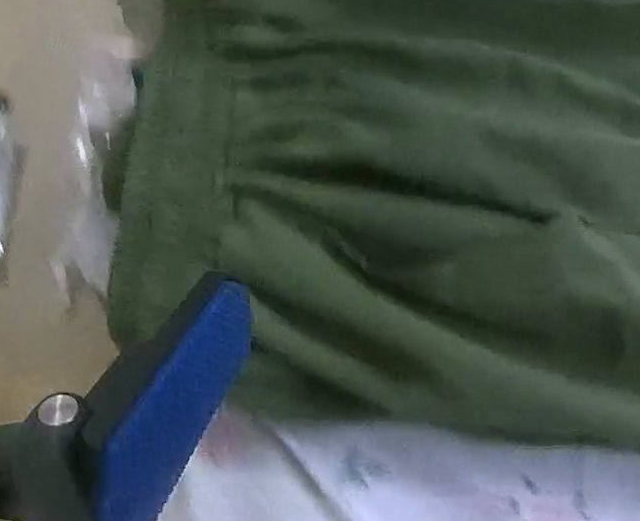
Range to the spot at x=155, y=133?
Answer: 257 mm
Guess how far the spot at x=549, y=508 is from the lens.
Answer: 217 mm
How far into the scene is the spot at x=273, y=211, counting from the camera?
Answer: 242 mm
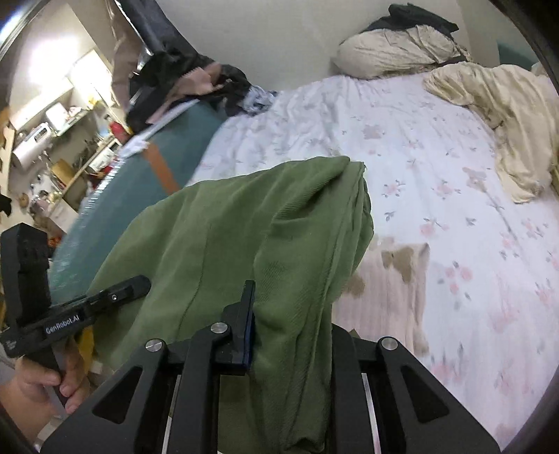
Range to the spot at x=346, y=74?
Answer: 734 mm
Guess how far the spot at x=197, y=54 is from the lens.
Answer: 615 mm
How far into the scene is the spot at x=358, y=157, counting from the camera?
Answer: 391 mm
